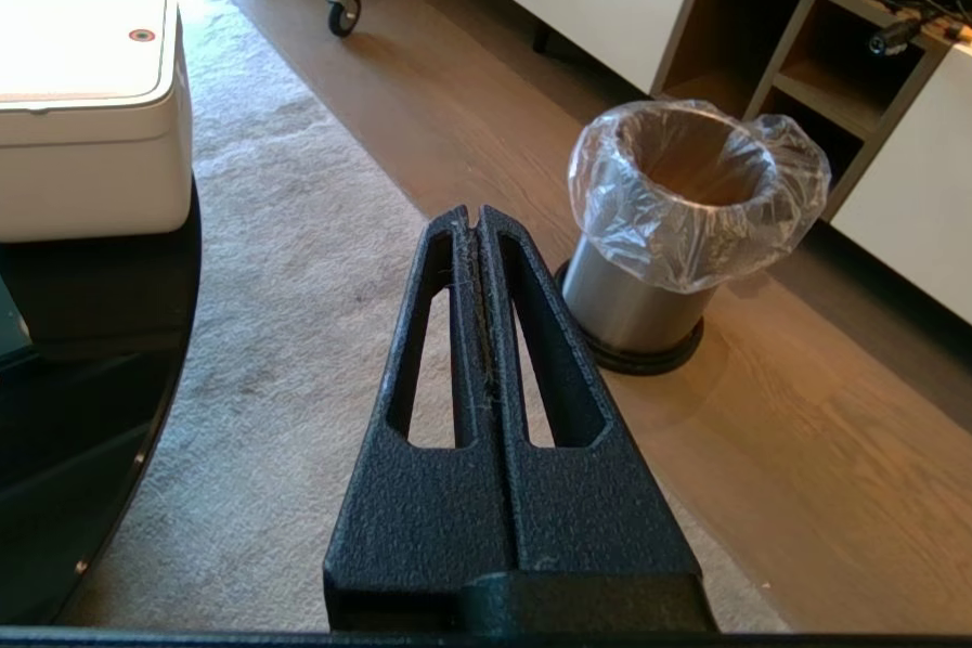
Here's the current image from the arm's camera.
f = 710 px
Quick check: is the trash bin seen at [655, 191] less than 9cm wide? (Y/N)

N.

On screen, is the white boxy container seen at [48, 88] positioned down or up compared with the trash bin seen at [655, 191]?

Up.

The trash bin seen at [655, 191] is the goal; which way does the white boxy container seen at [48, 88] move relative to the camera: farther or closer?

Farther.

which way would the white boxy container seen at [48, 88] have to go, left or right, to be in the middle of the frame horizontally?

Right.

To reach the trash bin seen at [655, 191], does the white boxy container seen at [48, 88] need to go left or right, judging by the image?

Right.

